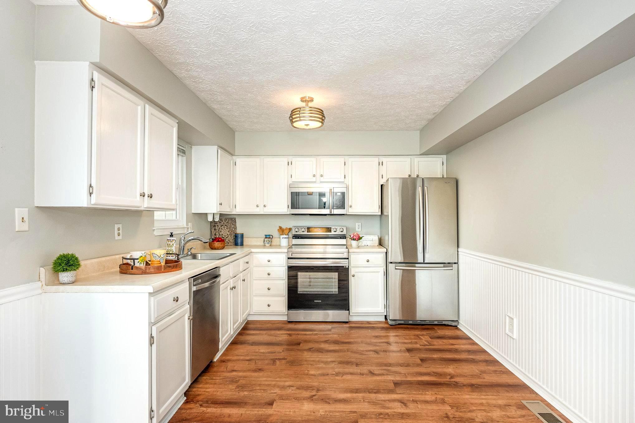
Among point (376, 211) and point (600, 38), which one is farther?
point (376, 211)

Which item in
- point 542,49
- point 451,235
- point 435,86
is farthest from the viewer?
point 451,235

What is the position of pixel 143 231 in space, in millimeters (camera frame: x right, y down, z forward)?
(-1497, 174, 2822)

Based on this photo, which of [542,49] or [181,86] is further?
[181,86]

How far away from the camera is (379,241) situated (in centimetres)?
478

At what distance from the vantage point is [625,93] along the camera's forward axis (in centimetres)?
181

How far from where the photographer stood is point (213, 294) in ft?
9.25

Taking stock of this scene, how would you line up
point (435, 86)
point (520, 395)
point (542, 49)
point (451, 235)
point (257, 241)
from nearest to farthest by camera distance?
point (542, 49)
point (520, 395)
point (435, 86)
point (451, 235)
point (257, 241)

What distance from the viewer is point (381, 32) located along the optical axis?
82.4 inches

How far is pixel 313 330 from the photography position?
12.5ft

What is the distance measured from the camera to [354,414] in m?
2.19

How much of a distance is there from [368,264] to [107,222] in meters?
2.89

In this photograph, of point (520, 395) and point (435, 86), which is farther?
point (435, 86)

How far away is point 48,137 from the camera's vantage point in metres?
1.81

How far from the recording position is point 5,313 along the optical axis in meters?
1.61

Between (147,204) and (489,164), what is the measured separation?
3110 mm

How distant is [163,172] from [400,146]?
3.13 m

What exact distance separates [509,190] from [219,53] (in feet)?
8.69

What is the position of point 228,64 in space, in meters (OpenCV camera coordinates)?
(-0.69, -1.13, 2.54)

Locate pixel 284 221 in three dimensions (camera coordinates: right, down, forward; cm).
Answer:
(-50, 14, 491)

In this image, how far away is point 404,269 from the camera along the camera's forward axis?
13.2 feet

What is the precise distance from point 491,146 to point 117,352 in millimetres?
3475

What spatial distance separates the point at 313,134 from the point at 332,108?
104 centimetres
